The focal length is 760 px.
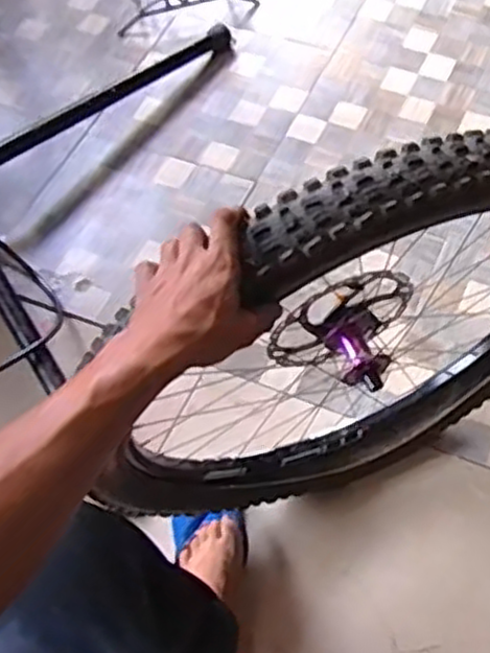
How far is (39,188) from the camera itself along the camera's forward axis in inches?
62.66

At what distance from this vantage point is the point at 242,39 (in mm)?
1691

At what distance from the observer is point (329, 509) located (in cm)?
116.4

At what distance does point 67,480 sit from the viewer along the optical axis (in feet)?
1.65

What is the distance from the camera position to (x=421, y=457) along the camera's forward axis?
117.9 cm

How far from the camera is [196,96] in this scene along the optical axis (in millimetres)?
1649

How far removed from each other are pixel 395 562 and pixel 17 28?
4.687 feet

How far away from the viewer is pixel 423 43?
162.6 centimetres

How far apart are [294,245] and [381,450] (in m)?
0.63

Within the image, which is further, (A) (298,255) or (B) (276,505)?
(B) (276,505)

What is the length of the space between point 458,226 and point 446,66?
1.526 feet

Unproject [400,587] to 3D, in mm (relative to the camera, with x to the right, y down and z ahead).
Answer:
(231, 385, 1096)

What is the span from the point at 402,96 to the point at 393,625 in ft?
3.46

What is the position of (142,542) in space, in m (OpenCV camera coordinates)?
(-0.089, 0.195, 0.705)

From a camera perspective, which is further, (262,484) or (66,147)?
(66,147)

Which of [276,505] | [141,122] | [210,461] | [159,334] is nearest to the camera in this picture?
[159,334]

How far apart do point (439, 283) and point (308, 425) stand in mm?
406

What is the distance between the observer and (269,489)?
3.704 ft

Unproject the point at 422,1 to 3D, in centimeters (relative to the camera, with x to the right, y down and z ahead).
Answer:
(40.8, -74.3, 169.2)

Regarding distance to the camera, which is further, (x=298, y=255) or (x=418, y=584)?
(x=418, y=584)

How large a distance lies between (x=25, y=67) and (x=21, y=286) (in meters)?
0.56

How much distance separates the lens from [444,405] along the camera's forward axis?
3.766ft

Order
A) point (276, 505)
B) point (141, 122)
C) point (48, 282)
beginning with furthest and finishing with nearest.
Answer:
point (141, 122) → point (48, 282) → point (276, 505)
